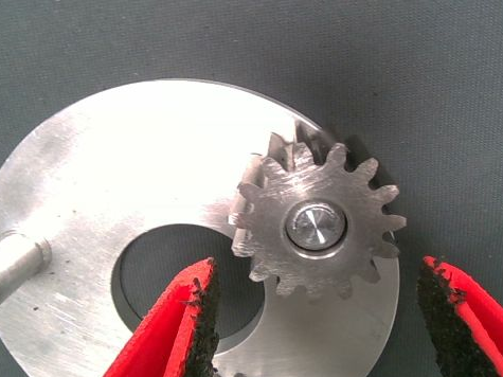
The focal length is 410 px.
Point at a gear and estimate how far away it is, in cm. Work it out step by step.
Pixel: (313, 275)
Opposite edges: (233, 211), (400, 228)
Apparent size = √((400 - 233)² + (228 - 211)²) = 168 px
Real size ≈ 3.8 cm
Depth = focal length × real size / apparent size = 410 × 3.8 / 168 = 9.3 cm
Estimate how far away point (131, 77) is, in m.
0.125
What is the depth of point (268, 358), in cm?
14.3
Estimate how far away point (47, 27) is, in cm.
12.1
